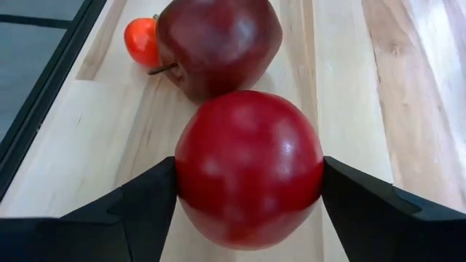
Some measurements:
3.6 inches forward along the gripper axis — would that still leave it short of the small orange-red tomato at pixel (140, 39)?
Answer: no
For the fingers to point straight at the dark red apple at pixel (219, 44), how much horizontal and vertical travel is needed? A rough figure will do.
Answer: left by 1 inch, then up by 2 inches
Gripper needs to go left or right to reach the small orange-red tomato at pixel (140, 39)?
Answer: left
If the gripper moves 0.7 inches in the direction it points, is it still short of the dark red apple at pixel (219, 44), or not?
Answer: yes
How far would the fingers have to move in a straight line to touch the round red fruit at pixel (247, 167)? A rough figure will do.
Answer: 1 inch
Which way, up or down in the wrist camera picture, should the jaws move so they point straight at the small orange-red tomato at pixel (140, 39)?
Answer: up
